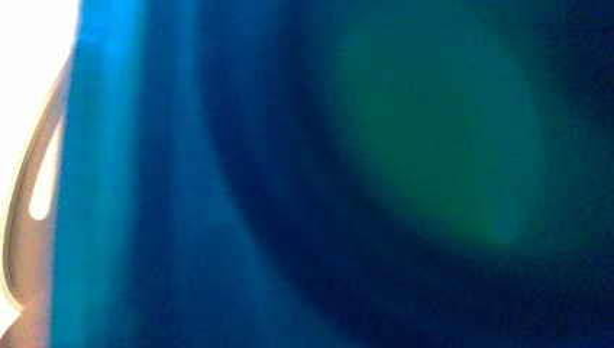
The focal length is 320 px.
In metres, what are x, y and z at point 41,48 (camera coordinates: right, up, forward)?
(-0.183, 0.087, 0.215)

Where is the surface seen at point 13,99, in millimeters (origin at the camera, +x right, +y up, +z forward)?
(-194, 49, 206)

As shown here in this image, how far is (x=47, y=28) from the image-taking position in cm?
21.9

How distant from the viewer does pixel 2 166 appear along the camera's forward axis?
196mm

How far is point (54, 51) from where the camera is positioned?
215 millimetres

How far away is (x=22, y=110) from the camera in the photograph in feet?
0.671

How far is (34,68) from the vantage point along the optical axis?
0.211 meters

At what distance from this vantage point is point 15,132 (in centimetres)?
20.1

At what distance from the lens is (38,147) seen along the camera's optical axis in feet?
0.544

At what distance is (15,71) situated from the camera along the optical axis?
0.211 m

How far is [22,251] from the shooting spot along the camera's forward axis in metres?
0.162

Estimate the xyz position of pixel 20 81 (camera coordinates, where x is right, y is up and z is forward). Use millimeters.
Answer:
(-192, 62, 209)
